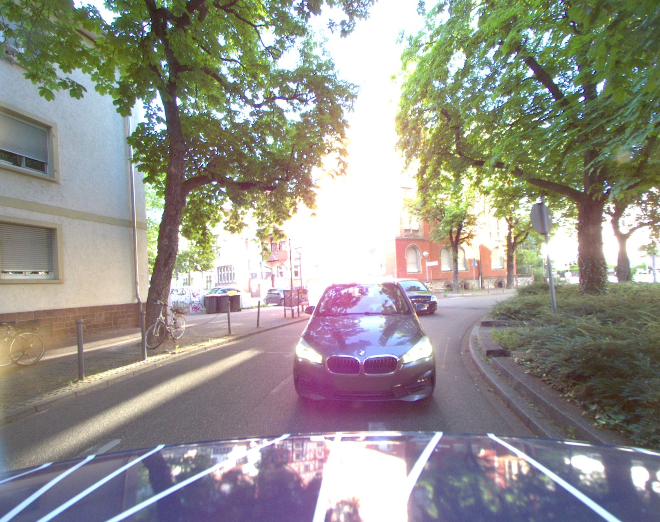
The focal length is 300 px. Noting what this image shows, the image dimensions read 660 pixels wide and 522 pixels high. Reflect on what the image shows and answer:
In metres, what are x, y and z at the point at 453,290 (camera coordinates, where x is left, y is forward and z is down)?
(-11.04, 25.73, 2.68)

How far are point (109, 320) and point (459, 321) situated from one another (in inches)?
492

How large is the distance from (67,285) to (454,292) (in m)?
25.2

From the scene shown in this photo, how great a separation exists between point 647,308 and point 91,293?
14279mm

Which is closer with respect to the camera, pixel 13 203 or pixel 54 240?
pixel 13 203

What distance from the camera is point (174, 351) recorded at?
761 cm

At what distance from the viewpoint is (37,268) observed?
8.82 metres

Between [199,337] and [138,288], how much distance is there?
3752 millimetres

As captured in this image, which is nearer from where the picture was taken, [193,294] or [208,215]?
[208,215]

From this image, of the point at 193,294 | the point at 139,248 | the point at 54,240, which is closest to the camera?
the point at 54,240

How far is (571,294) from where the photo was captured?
10.6m

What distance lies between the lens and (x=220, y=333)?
10274 millimetres

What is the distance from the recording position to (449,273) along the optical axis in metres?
29.6

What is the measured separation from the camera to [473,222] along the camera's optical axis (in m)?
23.5

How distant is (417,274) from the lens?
2753cm

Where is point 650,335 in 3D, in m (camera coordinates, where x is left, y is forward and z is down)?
(-3.61, 3.14, 0.83)

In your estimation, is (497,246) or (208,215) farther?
(497,246)

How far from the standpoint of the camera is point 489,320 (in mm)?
9031

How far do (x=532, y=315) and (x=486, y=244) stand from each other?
25.5 m

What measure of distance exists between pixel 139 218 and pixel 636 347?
543 inches

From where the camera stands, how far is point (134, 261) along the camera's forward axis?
11.2 metres

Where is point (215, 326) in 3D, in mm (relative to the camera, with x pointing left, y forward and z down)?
(4600, 12049, 2700)

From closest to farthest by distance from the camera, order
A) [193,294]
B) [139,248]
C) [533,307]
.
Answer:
[533,307]
[139,248]
[193,294]
